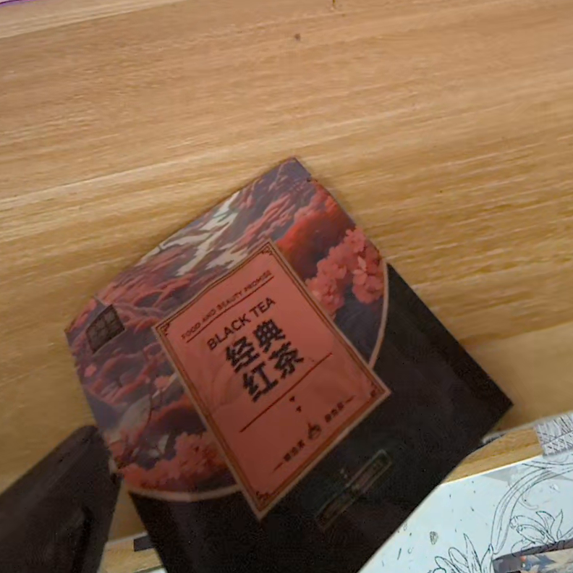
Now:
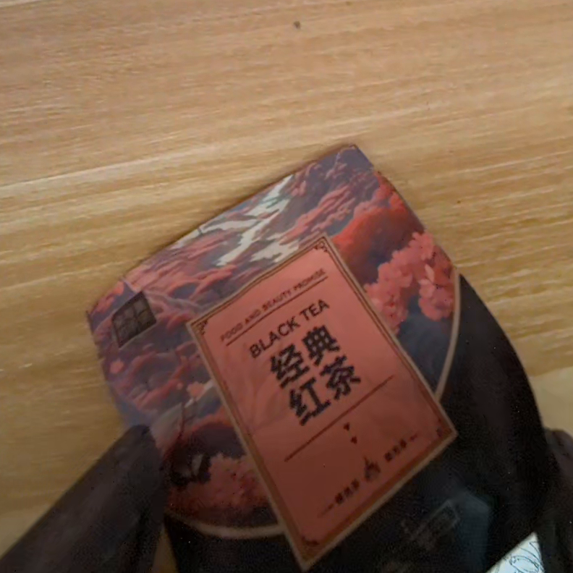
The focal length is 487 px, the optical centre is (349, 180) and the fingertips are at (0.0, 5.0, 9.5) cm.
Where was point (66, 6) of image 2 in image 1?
[92, 28]
